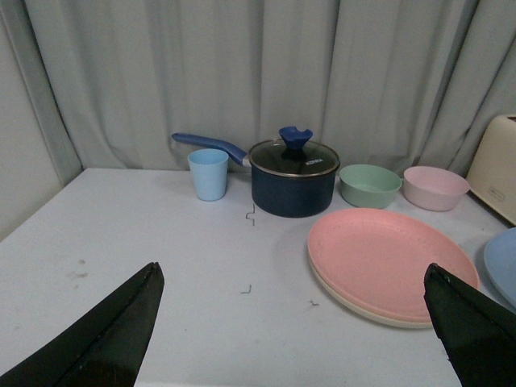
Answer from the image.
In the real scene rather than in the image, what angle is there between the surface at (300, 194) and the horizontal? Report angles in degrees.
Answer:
approx. 84°
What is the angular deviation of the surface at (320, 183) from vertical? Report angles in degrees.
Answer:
approx. 7°
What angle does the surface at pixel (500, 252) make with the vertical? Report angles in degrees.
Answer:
approx. 55°
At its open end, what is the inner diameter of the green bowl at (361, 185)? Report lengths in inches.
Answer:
approx. 4.5 inches
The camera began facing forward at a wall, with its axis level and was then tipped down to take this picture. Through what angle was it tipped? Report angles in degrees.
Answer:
approx. 30°
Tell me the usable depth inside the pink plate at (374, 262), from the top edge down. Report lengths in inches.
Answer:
approx. 1.1 inches
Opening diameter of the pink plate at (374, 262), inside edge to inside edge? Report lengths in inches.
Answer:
approx. 8.3 inches
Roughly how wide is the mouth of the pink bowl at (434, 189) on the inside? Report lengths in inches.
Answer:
approx. 4.5 inches
